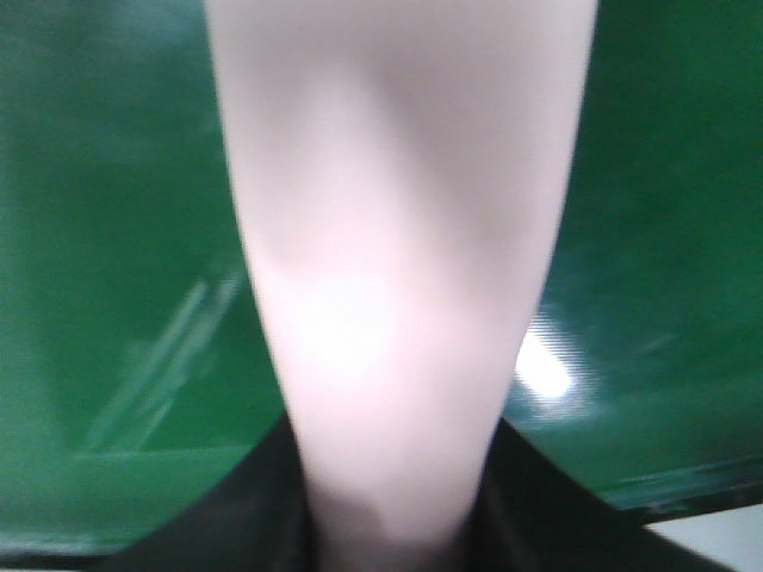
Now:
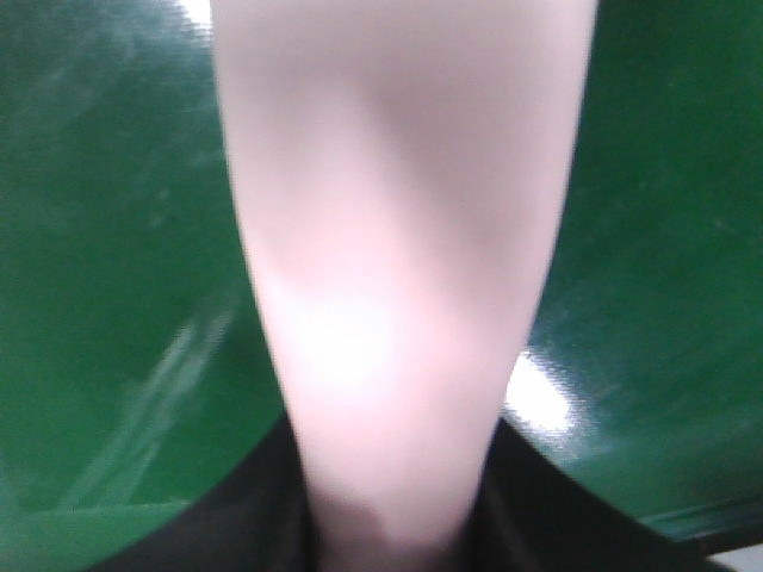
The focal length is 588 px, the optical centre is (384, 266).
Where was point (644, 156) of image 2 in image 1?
[721, 101]
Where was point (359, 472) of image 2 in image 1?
moved
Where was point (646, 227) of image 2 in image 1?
[716, 174]
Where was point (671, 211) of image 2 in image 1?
[743, 159]
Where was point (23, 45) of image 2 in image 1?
out of view
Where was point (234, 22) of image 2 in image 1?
out of view
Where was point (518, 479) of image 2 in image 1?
on the gripper
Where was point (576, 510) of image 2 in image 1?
on the gripper
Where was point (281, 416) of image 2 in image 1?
on the gripper
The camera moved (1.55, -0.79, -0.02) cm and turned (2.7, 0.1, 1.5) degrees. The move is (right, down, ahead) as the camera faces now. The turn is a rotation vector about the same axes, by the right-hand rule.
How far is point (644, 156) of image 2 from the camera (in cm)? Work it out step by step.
Same point in image 1: (721, 101)
Lens distortion: small
With the camera's turn undone = (721, 101) rotated by (-2.7, -0.1, -1.5) degrees = (711, 122)
Shift in x = 711 - 644 = 67 px
Pixels from centre = 711 - 384 = 327 px
Depth = (focal length * move right - pixels from centre * move ahead) / shift = (588 * 1.55 - 327 * (-0.02)) / 67 = (911.4 - (-6.54)) / 67 = 917.94 / 67 = 13.7 cm
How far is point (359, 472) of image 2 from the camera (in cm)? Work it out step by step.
Same point in image 1: it moved, so can't triangulate
Depth by eye ≈ 8.0 cm
